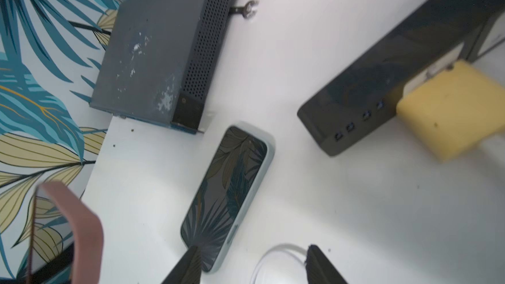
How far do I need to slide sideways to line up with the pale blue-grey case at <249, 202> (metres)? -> left 0.005 m
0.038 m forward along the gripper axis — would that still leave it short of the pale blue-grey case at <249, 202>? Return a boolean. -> true
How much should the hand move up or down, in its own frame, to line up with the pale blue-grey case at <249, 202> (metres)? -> down 0.051 m
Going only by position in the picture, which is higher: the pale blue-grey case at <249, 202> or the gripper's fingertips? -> the pale blue-grey case at <249, 202>
